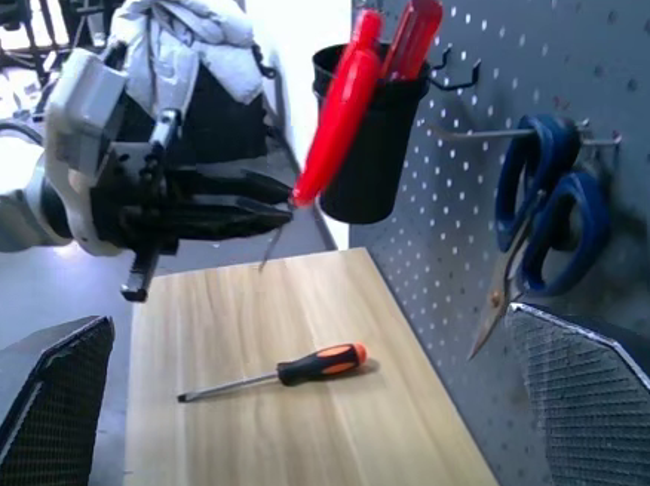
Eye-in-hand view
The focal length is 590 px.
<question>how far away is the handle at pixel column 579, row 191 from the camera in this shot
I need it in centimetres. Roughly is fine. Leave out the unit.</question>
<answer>27</answer>
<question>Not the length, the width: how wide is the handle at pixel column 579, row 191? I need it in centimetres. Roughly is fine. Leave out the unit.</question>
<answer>3</answer>
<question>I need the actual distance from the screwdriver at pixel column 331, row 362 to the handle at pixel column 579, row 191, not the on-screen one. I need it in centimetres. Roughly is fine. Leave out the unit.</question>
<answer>32</answer>
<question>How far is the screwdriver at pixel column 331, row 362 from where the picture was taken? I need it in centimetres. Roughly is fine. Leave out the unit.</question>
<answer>55</answer>
